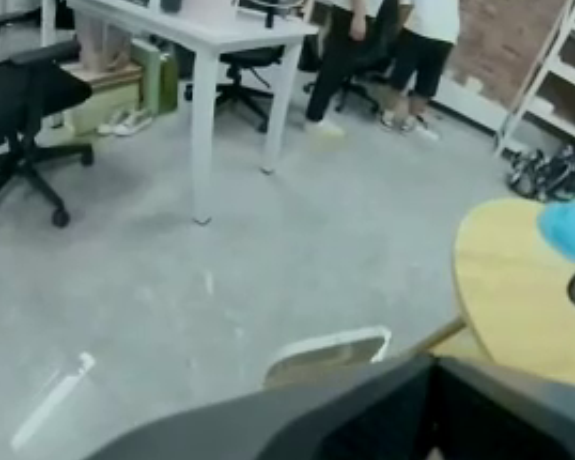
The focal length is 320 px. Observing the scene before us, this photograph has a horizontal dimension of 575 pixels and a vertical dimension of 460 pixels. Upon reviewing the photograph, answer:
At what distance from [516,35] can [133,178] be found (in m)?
3.489

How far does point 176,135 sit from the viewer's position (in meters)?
1.877

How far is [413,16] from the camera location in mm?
1777

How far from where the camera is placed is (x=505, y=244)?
485mm

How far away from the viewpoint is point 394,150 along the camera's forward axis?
223.3cm

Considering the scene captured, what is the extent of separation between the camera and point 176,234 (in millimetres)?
1379

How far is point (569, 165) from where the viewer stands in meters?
1.863

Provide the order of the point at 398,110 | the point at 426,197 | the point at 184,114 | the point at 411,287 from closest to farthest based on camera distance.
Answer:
1. the point at 411,287
2. the point at 426,197
3. the point at 184,114
4. the point at 398,110

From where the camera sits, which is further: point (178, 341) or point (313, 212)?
point (313, 212)

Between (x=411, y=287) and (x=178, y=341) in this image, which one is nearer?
(x=178, y=341)

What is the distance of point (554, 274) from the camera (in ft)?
1.427

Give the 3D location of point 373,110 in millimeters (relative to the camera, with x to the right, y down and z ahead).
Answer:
(713, -1081, 2726)

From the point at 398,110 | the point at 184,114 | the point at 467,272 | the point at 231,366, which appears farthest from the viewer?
the point at 398,110

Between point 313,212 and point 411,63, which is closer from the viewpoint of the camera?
point 313,212

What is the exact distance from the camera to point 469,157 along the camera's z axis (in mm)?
2430

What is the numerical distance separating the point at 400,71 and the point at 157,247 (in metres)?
1.871

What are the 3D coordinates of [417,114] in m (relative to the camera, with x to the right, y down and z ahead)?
(1.006, -0.950, 2.368)

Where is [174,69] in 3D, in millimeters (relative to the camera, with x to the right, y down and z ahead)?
(-740, -930, 1941)

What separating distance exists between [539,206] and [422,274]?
83.0cm

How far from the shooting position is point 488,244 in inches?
18.89

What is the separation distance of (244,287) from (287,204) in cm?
51.9

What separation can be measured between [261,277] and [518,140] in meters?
3.093

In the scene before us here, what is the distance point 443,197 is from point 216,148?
54.81 inches
